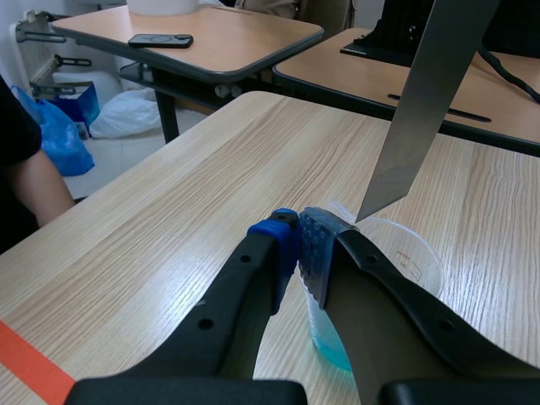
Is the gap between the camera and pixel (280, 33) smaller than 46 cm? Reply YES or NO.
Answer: NO
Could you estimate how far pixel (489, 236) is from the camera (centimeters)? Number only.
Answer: 37.0
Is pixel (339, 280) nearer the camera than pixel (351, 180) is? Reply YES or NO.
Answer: YES
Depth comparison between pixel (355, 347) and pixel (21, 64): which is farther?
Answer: pixel (21, 64)
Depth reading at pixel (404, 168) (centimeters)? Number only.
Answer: 18.9
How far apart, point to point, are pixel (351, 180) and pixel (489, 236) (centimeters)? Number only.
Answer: 17.0
